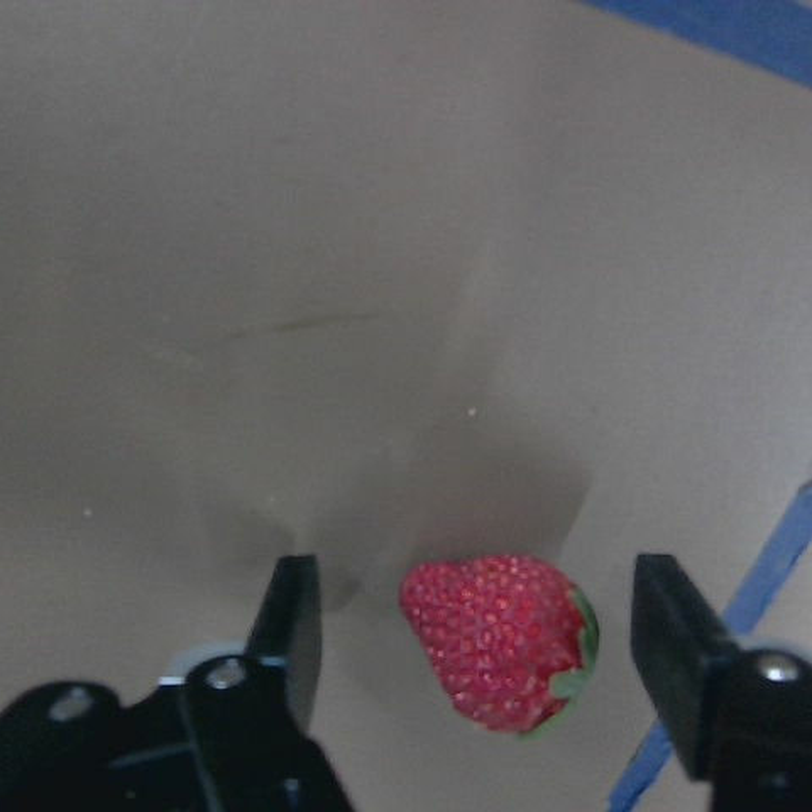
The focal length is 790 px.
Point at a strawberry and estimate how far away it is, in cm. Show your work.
Location: (504, 626)
Edge pixels: (471, 560), (553, 716)
Apparent span = √((553 - 471)² + (716 - 560)²) = 176 px
Physical span ≈ 3.1 cm
Depth = focal length · physical span / apparent span = 790 · 3.1 / 176 = 13.9 cm
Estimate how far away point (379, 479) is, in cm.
14.7
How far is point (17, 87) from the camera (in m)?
0.109
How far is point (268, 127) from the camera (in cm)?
11.5
